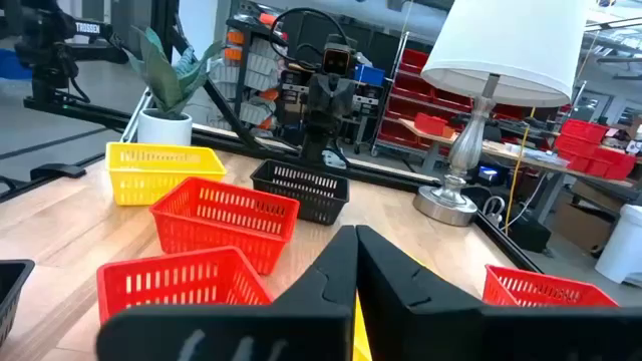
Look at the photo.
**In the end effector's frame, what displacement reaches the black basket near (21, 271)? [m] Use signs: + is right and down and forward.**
[-0.226, +0.084, +0.099]

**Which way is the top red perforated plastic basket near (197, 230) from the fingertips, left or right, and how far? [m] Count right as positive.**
-0.140

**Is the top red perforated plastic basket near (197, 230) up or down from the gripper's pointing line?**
down

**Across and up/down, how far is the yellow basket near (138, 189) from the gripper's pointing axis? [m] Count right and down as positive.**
[-0.252, +0.100]

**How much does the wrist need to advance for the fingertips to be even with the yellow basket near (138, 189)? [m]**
0.301

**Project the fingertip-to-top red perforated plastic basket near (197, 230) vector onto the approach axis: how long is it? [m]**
0.204

